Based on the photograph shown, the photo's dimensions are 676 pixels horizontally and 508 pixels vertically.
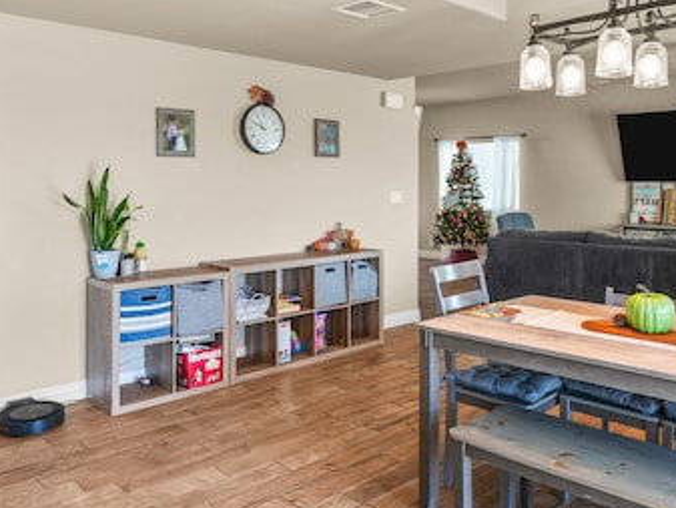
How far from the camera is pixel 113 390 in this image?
12.3ft

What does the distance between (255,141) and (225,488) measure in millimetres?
2539

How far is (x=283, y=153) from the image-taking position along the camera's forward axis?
193 inches

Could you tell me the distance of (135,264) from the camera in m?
4.04

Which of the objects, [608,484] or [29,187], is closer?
[608,484]

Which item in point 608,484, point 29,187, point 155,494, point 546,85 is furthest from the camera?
point 29,187

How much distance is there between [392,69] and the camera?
497cm

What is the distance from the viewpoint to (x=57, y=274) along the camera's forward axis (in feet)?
12.7

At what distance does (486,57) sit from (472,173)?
467 cm

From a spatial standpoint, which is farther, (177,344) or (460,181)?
(460,181)

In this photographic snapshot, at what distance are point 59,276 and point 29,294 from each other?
7.2 inches

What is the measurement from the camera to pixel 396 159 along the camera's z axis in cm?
565

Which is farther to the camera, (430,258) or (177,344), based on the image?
(430,258)

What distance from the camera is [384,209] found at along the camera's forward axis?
561 centimetres

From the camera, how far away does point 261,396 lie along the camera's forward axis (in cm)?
405

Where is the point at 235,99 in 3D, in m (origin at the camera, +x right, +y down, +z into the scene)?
(-0.72, -1.10, 4.57)

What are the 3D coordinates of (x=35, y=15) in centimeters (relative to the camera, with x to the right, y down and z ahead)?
(-164, -130, 353)

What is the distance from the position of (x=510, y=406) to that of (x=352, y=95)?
3.44 m

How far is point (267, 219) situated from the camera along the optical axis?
485 centimetres

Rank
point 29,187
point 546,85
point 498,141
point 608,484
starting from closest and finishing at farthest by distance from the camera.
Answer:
point 608,484
point 546,85
point 29,187
point 498,141

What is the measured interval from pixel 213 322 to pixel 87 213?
0.99 metres

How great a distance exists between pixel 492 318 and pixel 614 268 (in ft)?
8.69

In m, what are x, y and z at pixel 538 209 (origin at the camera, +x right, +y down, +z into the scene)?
(2.68, -0.60, 8.47)
